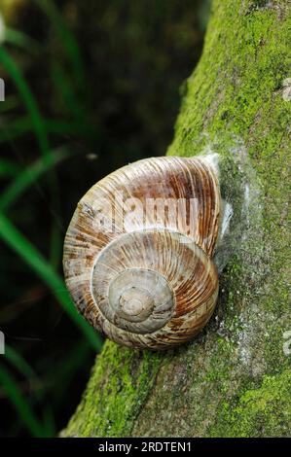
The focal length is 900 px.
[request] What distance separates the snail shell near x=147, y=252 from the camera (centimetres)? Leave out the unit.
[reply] 17.5
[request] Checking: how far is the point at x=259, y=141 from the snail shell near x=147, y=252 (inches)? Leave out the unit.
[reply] 1.2
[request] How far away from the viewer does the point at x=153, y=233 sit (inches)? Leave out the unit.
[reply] 6.9
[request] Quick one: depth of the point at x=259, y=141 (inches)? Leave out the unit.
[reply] 7.0
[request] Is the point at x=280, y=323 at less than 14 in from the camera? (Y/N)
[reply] Y
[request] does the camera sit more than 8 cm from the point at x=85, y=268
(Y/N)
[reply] Y
